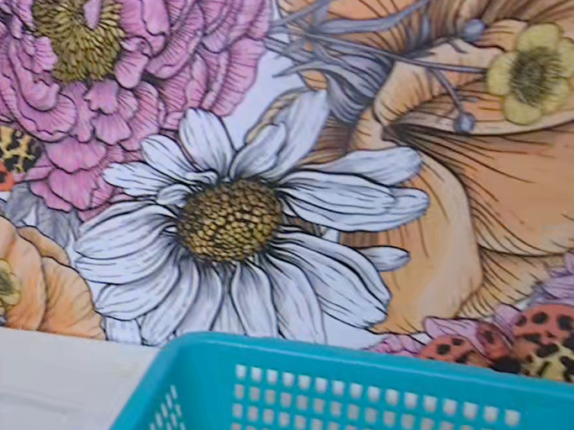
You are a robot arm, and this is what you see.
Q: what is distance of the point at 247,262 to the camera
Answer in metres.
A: Approximately 0.584 m
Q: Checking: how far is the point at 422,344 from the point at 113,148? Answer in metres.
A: Approximately 0.347 m
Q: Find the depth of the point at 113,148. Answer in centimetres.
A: Approximately 56.3 cm
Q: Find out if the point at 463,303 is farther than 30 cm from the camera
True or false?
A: True
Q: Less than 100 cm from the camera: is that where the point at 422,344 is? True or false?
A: True
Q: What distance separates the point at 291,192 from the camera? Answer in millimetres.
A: Approximately 563 mm
